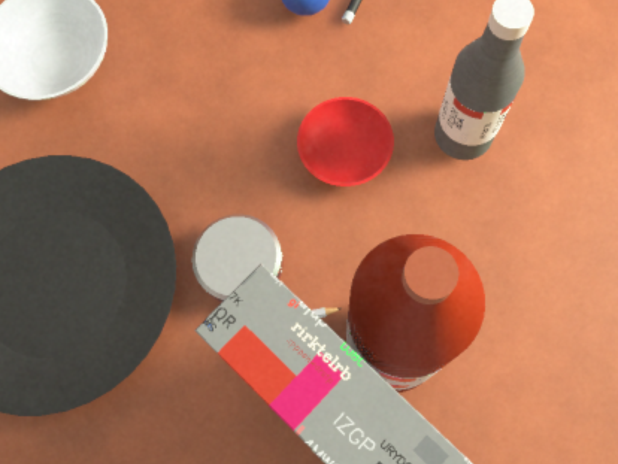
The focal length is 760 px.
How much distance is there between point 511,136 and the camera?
0.778m

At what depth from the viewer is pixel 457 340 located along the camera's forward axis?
1.574 ft

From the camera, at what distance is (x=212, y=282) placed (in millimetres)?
711

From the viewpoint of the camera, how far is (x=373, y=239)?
2.472 feet

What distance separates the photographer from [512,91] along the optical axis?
0.637 metres

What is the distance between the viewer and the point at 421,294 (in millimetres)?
423

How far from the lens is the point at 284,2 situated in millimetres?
796

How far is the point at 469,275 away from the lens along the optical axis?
484 millimetres

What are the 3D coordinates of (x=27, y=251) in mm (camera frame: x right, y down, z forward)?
(-282, 19, 758)

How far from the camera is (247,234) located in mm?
723

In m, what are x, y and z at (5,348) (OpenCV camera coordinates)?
(-0.292, 0.111, 0.732)
